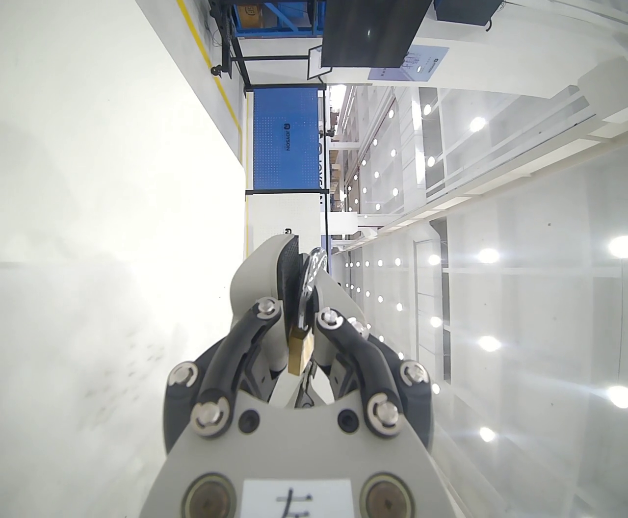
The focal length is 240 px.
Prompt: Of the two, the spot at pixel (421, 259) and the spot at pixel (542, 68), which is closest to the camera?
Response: The spot at pixel (542, 68)

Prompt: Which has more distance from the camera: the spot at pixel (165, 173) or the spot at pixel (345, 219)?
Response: The spot at pixel (345, 219)

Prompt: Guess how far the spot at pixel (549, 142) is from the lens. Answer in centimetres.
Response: Approx. 252 centimeters

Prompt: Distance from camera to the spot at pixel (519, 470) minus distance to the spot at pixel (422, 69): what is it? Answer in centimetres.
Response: Approx. 45 centimeters

